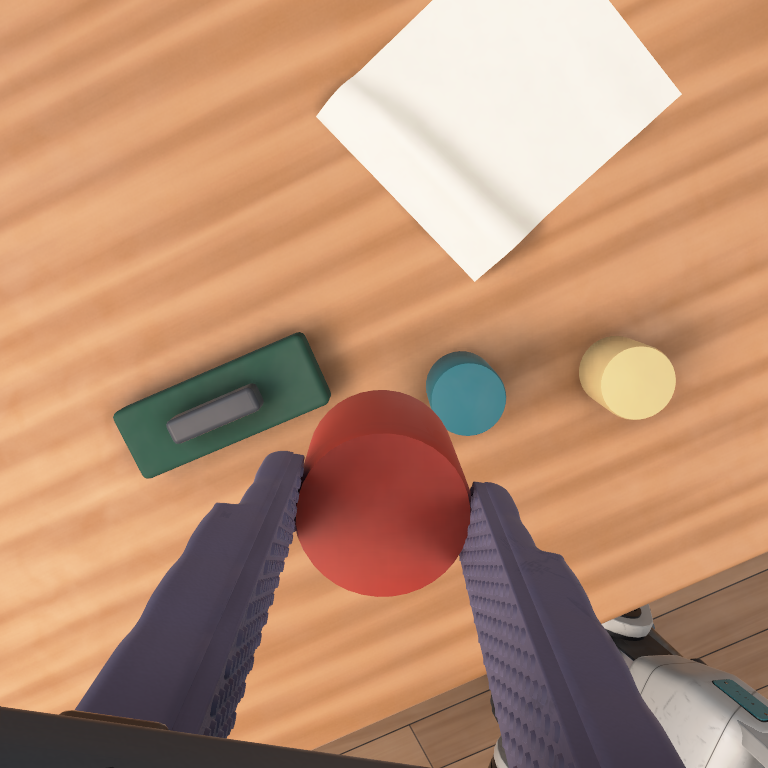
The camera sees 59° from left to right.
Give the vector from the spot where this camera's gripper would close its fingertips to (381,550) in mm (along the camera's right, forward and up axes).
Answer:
(0, -10, -11)

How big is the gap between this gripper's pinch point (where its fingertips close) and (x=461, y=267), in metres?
0.318

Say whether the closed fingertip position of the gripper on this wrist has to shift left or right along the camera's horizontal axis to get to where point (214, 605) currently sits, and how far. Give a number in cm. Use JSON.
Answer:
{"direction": "left", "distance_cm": 2.8}

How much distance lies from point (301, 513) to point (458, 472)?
0.151 feet

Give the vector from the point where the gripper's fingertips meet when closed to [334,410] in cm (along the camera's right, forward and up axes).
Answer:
(-1.7, 2.8, 2.7)

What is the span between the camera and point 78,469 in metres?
0.524

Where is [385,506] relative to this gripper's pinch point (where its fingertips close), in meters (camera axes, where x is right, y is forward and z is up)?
(0.001, -0.013, 0.002)

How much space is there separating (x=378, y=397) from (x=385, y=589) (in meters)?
0.062

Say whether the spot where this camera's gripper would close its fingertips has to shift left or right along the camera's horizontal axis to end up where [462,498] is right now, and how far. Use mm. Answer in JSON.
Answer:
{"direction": "right", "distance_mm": 23}

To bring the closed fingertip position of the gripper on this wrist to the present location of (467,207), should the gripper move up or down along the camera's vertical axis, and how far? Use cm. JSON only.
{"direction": "up", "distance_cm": 15.8}

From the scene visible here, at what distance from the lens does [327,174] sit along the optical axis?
482 mm

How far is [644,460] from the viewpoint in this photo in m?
0.521

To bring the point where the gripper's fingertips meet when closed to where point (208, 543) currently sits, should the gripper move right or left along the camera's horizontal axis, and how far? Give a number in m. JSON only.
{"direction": "left", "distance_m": 0.035}

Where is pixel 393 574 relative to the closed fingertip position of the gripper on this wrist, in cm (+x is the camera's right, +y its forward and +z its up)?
(0.3, -0.7, -1.9)

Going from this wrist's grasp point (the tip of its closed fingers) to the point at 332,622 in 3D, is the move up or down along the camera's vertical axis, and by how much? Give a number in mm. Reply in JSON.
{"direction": "down", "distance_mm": 155}

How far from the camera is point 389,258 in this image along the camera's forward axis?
0.493m

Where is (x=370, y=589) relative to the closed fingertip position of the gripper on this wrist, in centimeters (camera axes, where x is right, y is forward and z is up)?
(-0.4, -0.5, -2.4)

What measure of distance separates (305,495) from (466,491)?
4.6 cm

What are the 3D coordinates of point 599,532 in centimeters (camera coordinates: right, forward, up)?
(16.8, 53.2, -11.6)

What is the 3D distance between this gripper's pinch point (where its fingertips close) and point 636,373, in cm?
30.4
